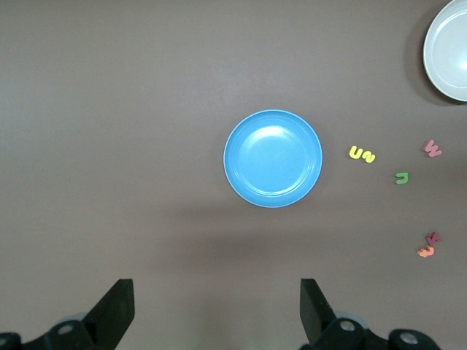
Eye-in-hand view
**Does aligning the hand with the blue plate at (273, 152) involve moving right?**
Yes

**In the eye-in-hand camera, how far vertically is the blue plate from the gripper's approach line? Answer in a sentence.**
Offset is 7.7 centimetres up.

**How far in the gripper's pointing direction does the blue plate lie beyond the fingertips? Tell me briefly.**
42.6 centimetres more.

